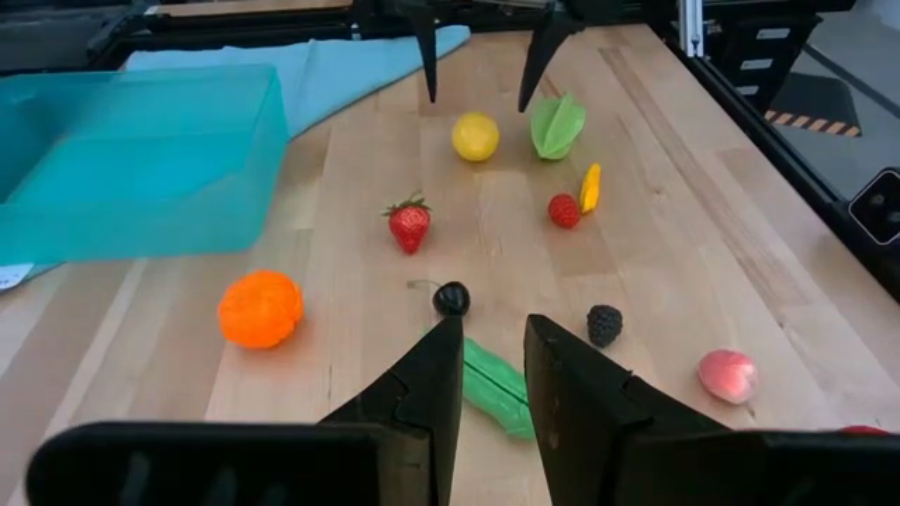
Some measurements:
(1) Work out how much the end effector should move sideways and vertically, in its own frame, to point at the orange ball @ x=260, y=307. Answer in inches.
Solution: left by 5.1 inches, down by 2.7 inches
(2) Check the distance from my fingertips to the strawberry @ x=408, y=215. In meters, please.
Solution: ~0.242 meters
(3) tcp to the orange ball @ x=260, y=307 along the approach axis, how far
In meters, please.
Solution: ~0.154 meters
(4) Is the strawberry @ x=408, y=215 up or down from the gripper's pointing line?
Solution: down
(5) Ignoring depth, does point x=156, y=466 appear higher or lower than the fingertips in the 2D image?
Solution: lower
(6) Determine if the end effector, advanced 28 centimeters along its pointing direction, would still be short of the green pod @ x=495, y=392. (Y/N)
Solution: N
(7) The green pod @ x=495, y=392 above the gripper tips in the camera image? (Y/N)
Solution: N
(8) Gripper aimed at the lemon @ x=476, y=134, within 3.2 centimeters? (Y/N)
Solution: Y
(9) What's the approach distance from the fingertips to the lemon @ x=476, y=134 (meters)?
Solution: ~0.320 meters
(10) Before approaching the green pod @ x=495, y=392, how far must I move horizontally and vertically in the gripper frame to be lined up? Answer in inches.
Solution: right by 0.5 inches, down by 3.9 inches
